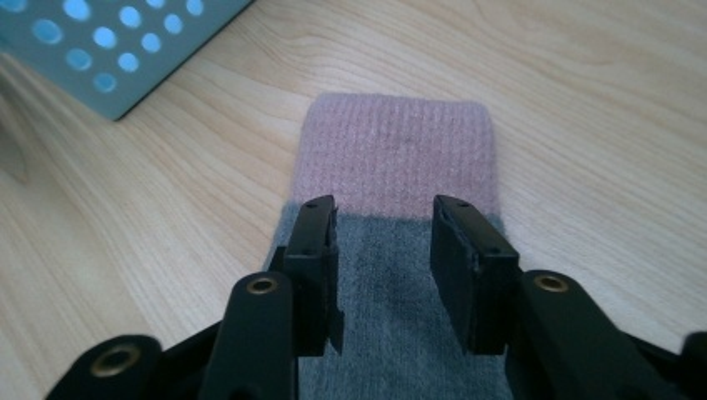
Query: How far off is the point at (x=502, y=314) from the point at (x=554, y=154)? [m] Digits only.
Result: 0.110
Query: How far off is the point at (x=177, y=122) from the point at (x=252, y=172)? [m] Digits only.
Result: 0.055
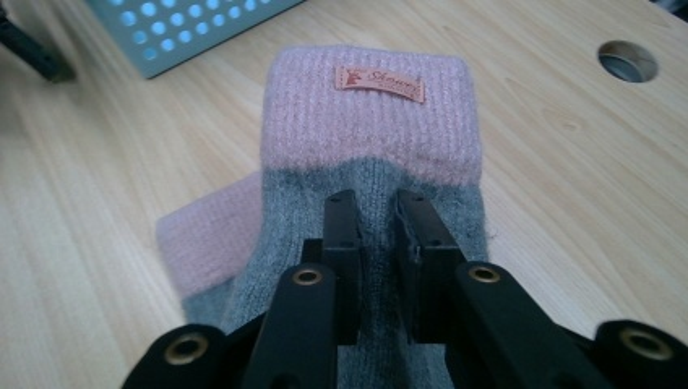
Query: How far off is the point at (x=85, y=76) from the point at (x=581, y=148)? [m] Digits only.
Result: 0.396
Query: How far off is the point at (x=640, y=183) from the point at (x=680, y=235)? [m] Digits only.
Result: 0.041
